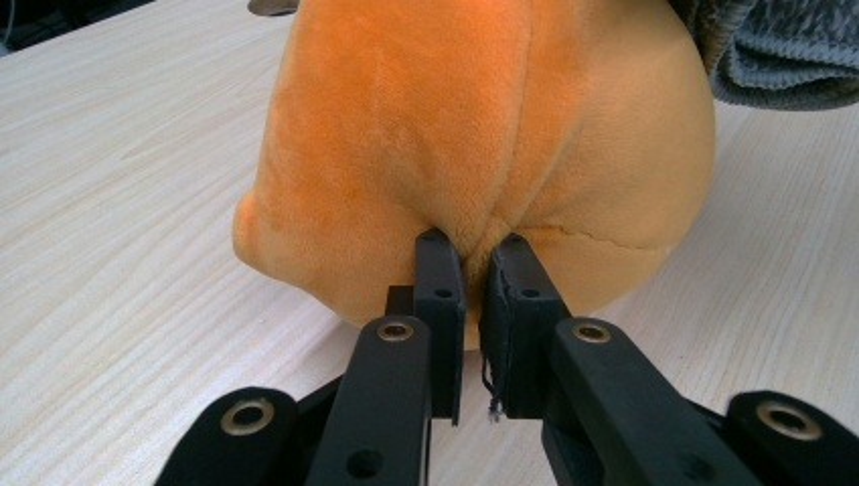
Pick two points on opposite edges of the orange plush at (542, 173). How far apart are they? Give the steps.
Actual span ≈ 11.7 cm
Endpoints: (258, 173), (710, 173)
Span in pixels = 710 − 258 = 452 px
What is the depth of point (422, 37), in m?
0.088
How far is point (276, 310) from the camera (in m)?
0.176
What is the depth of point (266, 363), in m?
0.162
